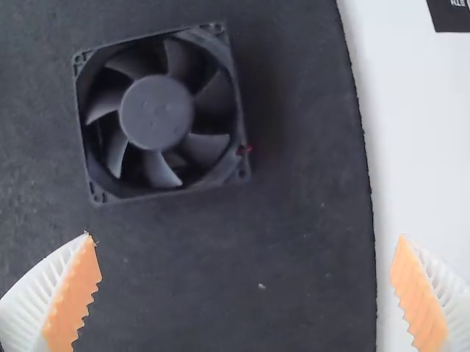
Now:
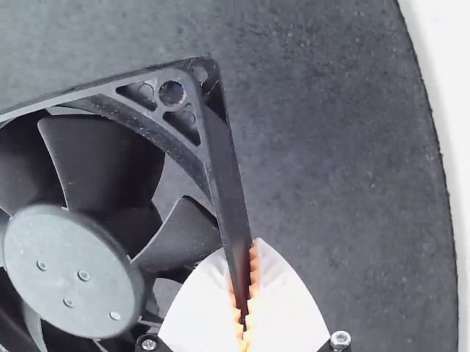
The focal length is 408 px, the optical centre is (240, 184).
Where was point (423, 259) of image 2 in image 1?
[340, 186]
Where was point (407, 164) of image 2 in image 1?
[329, 99]
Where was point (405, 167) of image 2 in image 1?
[327, 101]
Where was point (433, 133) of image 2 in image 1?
[352, 78]
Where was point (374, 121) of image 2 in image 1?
[305, 62]
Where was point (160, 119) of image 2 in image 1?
moved
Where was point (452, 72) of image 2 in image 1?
[372, 36]
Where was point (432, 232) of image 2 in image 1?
[349, 161]
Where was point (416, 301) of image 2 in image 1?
[334, 227]
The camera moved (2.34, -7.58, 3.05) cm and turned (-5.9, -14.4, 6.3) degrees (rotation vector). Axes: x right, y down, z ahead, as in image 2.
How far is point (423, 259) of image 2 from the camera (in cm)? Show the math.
Same point in image 1: (340, 186)
Lens distortion: too large to triangulate
Depth by eye ~ 19.9 cm
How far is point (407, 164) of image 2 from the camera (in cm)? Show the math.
Same point in image 1: (329, 99)
Lens distortion: too large to triangulate
Depth by eye ~ 18.5 cm
